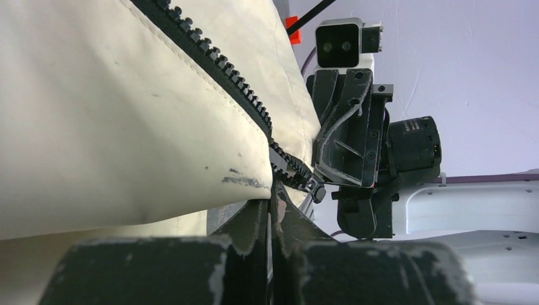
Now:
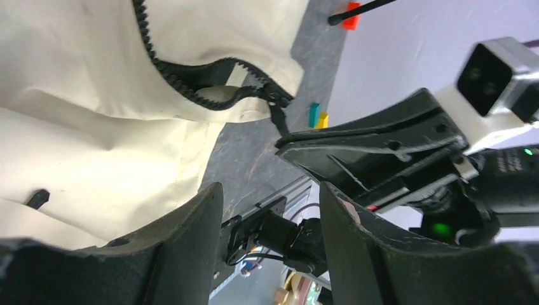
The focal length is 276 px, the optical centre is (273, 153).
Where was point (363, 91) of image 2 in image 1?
hidden
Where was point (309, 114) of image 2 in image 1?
hidden
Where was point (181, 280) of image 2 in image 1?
on the gripper
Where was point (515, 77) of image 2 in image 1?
moved
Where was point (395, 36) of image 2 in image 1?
hidden
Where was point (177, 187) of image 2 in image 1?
hidden
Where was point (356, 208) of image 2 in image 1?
on the gripper
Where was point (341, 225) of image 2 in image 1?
on the gripper
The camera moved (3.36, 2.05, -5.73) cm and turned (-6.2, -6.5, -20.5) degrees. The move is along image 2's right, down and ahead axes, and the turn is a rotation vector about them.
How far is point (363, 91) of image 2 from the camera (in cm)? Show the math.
Same point in image 1: hidden, so can't triangulate
Depth by eye ≈ 68.5 cm
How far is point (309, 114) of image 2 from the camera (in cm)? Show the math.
Same point in image 1: hidden, so can't triangulate
Depth by eye ≈ 59.5 cm
